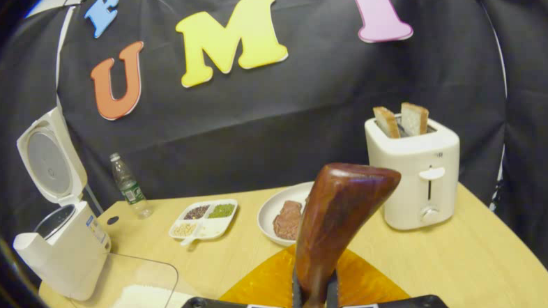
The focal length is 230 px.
How far away does the point at x=166, y=176 sit from the point where this was shot?
Answer:
770 mm.
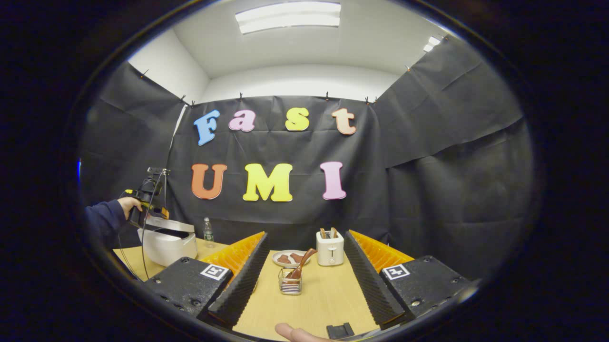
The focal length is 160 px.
How far away does the point at x=302, y=209 sit from the point where this was shot?
Answer:
1040 mm.
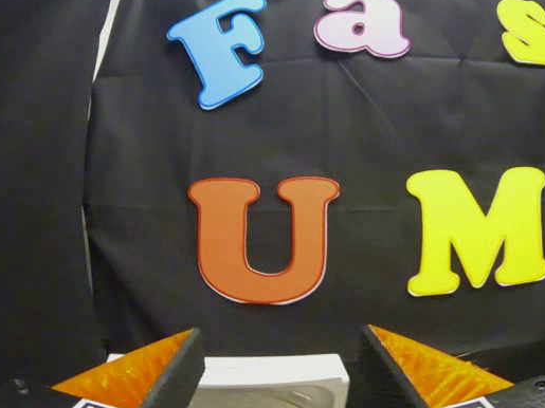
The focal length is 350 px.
How far away does the point at x=94, y=354 sit from the point where this was shot?
Answer:
682 mm.
